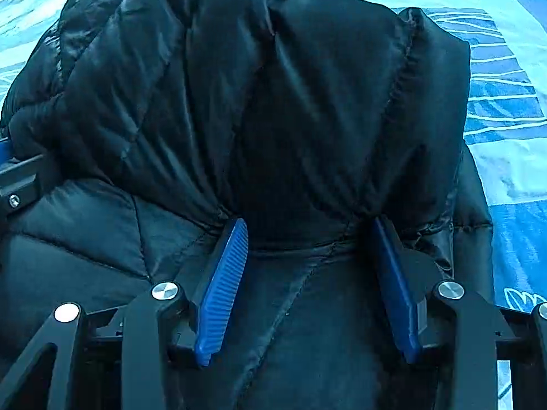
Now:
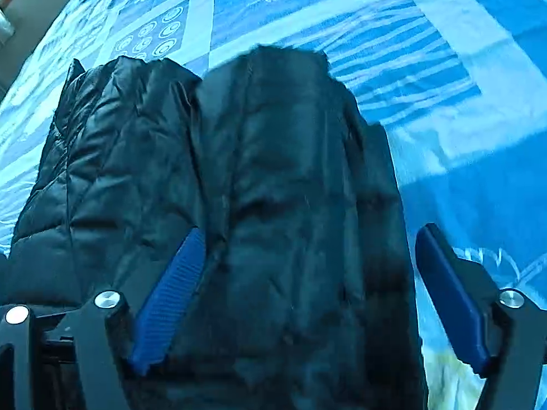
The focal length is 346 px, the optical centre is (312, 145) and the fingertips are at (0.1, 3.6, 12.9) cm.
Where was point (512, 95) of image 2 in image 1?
out of view
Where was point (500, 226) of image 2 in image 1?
out of view
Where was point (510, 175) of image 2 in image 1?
out of view
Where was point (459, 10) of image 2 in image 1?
[537, 47]
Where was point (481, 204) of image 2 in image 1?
[542, 246]
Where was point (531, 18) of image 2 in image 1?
out of view
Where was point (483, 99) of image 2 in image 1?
out of view
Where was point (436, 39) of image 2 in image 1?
[515, 68]
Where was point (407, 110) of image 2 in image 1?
[481, 129]
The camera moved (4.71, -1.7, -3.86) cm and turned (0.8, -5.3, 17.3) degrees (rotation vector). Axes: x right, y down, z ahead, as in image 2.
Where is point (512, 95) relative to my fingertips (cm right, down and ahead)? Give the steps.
In image 1: out of view, so can't triangulate
Depth by eye ≈ 18.9 cm
Right of the camera ≈ 12.5 cm
Down from the camera ≈ -3.1 cm
From the fingertips = (right, down, depth) − fingertips = (12.5, -3.1, 18.9) − (0.1, 3.6, 12.9) = (12.4, -6.7, 6.0) cm
Between the fingers? no
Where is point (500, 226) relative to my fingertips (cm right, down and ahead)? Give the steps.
In image 1: out of view, so can't triangulate
Depth by eye ≈ 15.2 cm
Right of the camera ≈ 9.5 cm
Down from the camera ≈ 4.1 cm
From the fingertips = (right, down, depth) − fingertips = (9.5, 4.1, 15.2) − (0.1, 3.6, 12.9) = (9.4, 0.5, 2.3) cm
Between the fingers? no
